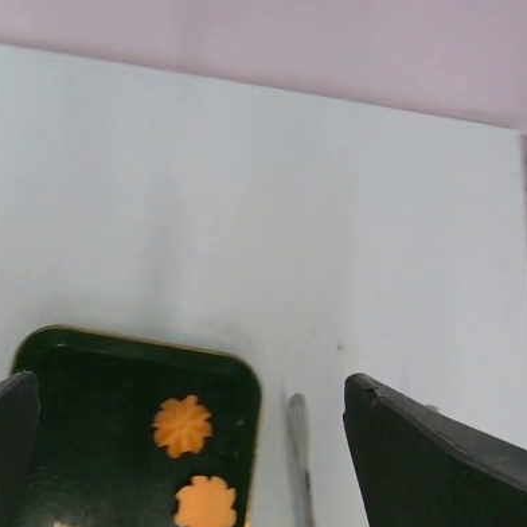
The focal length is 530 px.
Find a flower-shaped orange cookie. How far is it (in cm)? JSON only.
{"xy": [206, 514], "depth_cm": 36.0}
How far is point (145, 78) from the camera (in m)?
0.471
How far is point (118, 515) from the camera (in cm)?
36.8
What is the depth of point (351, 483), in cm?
39.2
